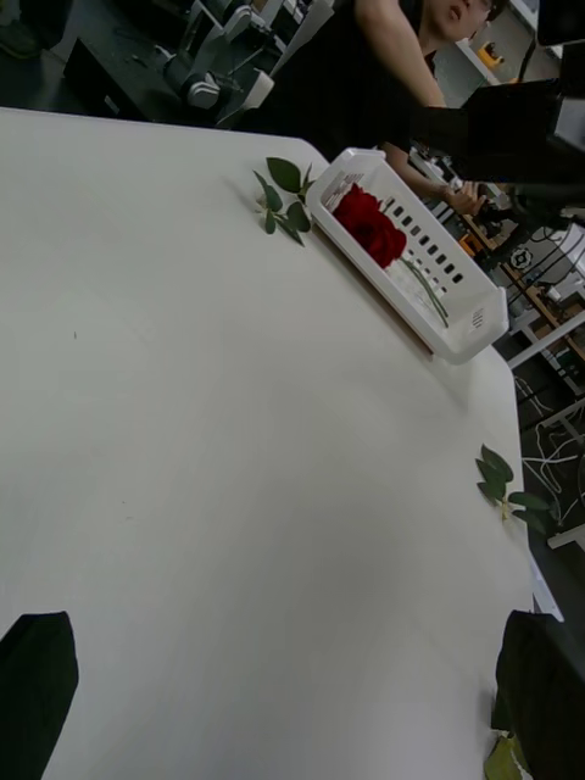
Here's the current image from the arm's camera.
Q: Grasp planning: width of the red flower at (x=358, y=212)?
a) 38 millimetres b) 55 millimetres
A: b
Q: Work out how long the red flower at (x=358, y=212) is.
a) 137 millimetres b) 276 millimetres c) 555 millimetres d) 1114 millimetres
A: a
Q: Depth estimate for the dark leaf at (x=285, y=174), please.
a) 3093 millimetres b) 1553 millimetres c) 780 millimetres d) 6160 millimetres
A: c
